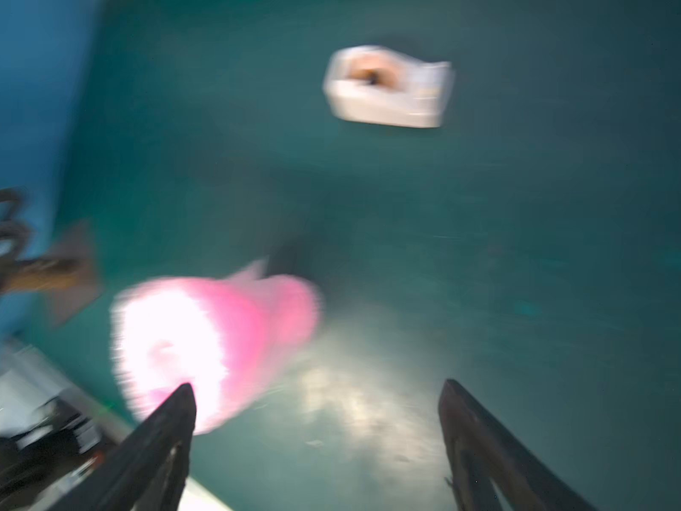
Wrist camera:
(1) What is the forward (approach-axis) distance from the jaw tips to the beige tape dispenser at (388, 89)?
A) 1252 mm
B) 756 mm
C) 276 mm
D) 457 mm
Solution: C) 276 mm
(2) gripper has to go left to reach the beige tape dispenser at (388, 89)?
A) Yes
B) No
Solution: B) No
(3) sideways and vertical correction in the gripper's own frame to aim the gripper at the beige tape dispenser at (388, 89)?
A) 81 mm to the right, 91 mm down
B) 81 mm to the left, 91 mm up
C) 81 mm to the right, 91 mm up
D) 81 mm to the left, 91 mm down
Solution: C) 81 mm to the right, 91 mm up
